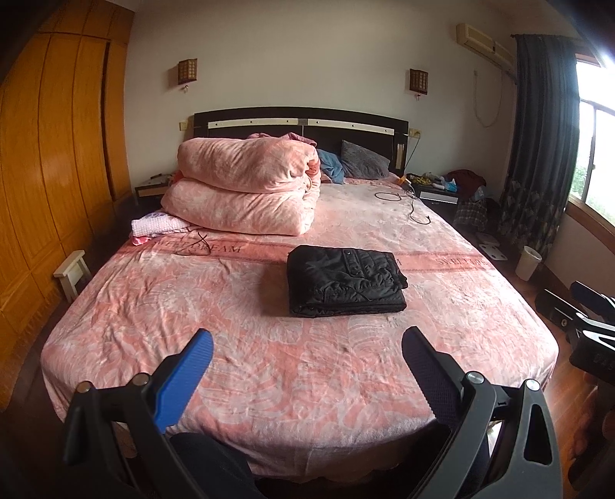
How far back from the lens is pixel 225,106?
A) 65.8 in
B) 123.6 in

A)

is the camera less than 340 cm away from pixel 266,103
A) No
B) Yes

B)

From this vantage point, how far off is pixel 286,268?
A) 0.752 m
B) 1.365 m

A)

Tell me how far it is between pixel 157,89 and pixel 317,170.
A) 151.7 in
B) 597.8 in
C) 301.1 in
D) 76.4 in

D)

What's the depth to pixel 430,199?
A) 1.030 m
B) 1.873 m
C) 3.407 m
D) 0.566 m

B)

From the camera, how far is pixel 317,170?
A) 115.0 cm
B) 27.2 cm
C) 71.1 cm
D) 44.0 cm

A)

